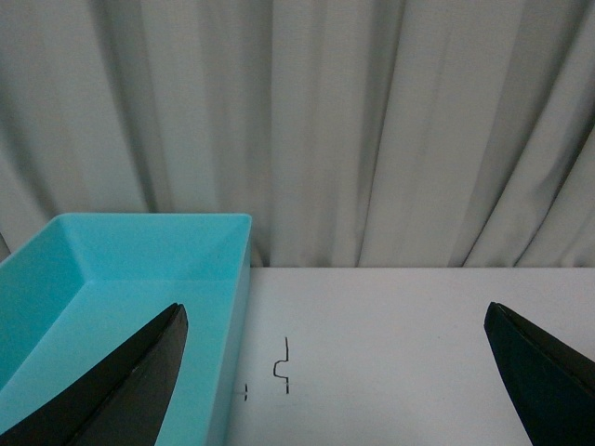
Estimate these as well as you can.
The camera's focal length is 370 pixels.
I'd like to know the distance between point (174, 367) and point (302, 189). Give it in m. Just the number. 0.377
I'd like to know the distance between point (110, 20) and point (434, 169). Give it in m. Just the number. 0.378
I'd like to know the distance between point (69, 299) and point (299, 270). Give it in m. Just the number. 0.298
